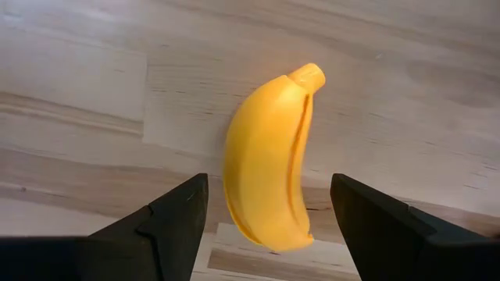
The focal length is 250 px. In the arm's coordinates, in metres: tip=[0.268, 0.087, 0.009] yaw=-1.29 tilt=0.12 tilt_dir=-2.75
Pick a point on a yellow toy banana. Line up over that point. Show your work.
Yellow toy banana: pixel (268, 131)
Spot straight below the gripper: (275, 186)
Gap right in the picture ≈ -0.004 m
Gap up in the picture ≈ 0.027 m
Picture right, in the arm's axes = (cos(yaw), sin(yaw)) = (cos(-1.29), sin(-1.29)) = (0.277, -0.961)
Picture up, in the arm's axes = (-sin(yaw), cos(yaw)) = (0.961, 0.277)
Move = gap right × picture right + gap up × picture up = -0.004 × (0.277, -0.961) + 0.027 × (0.961, 0.277) = (0.025, 0.011) m
Goal = tip + move = (0.268, 0.087) + (0.025, 0.011) = (0.293, 0.098) m
Distance to move = √(0.025² + 0.011²) = 0.027 m
Lined up to begin with (within 0.02 m)? 0.027 ≥ 0.02, so no
